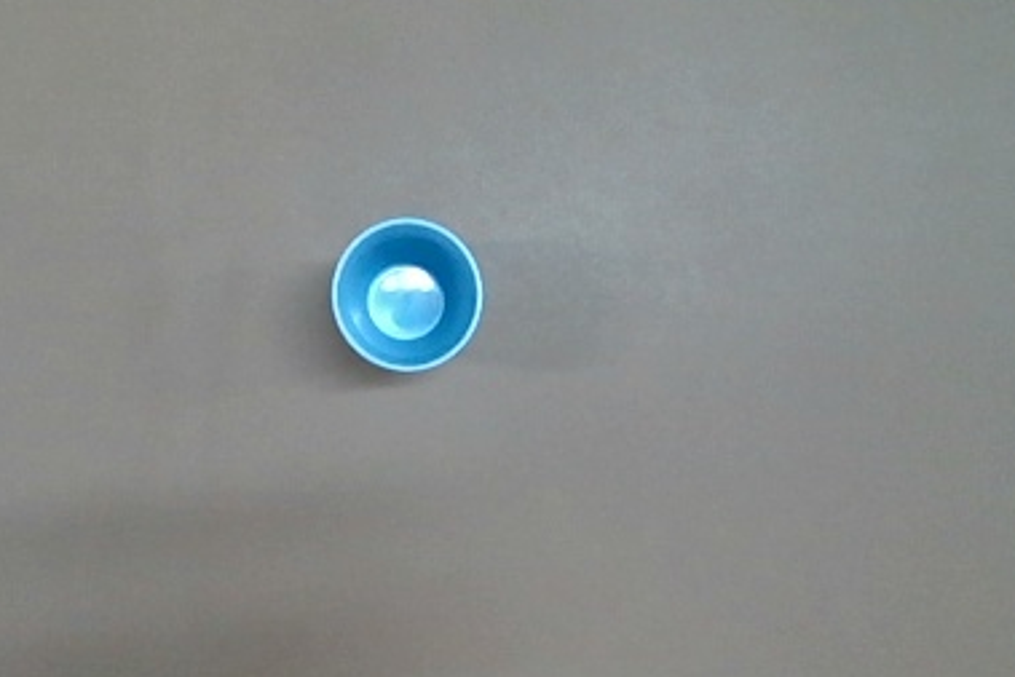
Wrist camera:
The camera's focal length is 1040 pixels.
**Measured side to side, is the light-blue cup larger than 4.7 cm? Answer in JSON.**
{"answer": true}

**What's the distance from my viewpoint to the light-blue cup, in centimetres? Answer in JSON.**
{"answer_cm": 61.0}

